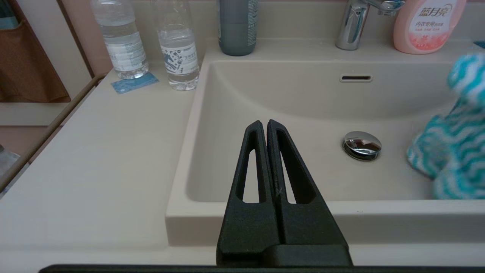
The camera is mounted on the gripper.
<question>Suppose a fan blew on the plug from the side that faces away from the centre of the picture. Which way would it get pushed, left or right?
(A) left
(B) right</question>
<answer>A</answer>
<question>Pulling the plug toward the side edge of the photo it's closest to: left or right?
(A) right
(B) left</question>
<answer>A</answer>
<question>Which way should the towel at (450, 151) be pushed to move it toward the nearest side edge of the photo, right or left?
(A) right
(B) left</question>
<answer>A</answer>
